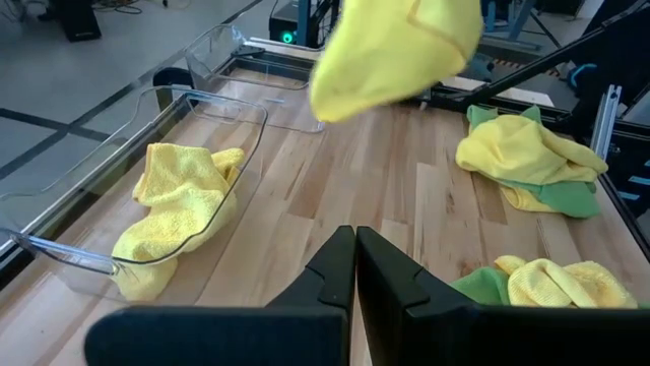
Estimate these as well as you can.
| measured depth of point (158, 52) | 2.79 m |
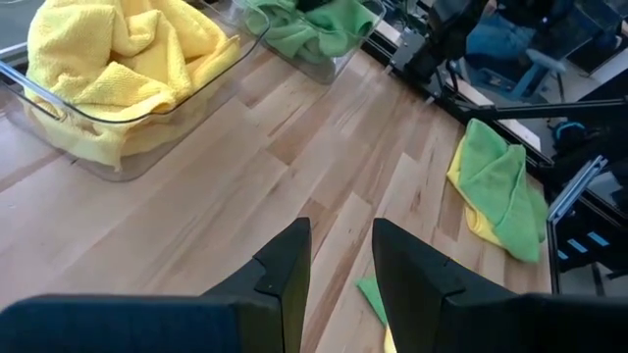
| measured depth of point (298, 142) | 0.45 m |
